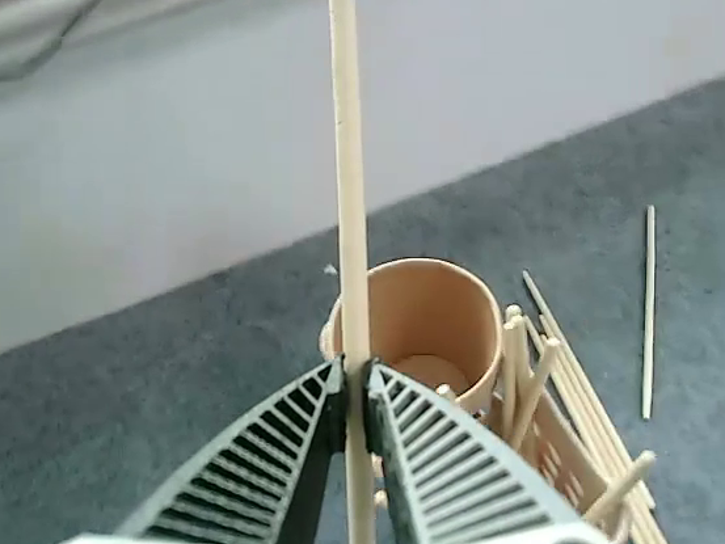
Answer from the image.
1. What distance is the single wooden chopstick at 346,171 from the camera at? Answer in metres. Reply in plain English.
I'd estimate 0.142 meters.
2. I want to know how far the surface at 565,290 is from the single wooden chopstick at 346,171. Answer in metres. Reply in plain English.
About 0.397 meters, straight-line.
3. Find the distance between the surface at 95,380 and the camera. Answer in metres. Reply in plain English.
Around 0.513 meters.
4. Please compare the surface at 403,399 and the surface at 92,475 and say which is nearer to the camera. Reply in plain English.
Pretty sure it's the surface at 403,399.
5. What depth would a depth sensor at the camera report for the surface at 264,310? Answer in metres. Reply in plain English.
Its depth is about 0.537 meters.
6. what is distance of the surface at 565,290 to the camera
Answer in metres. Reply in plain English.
About 0.496 meters.
